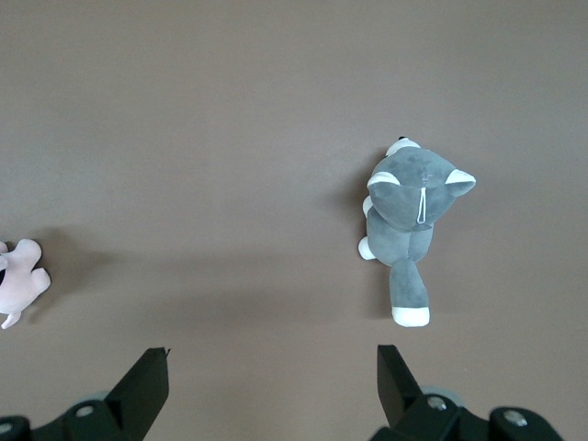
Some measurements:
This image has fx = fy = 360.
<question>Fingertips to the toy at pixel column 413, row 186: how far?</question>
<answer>The gap is 35.0 centimeters.</answer>
